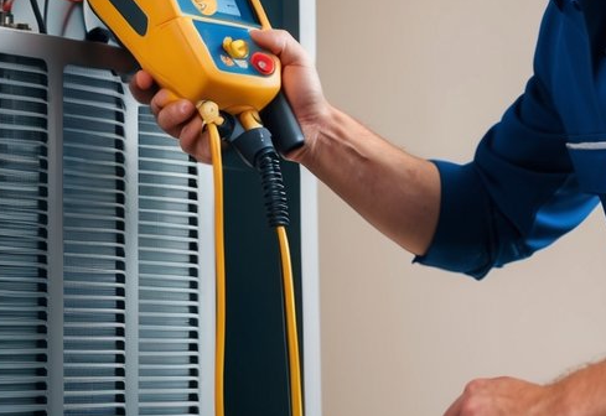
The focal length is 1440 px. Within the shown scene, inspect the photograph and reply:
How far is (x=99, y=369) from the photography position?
1.48m

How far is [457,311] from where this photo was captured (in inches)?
128

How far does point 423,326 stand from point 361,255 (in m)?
0.24

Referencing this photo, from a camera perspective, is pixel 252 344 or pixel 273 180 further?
pixel 252 344

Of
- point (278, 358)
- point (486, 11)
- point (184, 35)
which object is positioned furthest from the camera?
point (486, 11)

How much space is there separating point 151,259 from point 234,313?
222mm

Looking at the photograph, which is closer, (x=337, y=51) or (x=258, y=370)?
(x=258, y=370)

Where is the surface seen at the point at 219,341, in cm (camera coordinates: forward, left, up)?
(140, 8, -13)

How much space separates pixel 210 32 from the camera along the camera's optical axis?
1.41 meters

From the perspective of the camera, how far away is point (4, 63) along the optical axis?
4.54 ft

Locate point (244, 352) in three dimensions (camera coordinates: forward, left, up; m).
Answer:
(1.73, 0.07, -0.17)

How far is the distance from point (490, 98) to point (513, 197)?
166cm

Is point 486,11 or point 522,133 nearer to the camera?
point 522,133

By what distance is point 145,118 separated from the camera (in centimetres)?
153

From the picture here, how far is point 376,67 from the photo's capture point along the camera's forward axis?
3388 mm

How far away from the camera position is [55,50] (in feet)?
4.70

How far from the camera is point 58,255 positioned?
4.70 feet

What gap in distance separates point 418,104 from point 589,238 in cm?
51

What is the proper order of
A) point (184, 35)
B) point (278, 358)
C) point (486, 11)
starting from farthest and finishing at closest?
point (486, 11)
point (278, 358)
point (184, 35)

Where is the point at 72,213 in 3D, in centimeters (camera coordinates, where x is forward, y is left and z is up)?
(145, 23, -1)

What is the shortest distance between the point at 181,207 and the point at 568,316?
5.53ft

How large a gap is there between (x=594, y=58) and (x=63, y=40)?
0.52m

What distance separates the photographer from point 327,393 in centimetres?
347
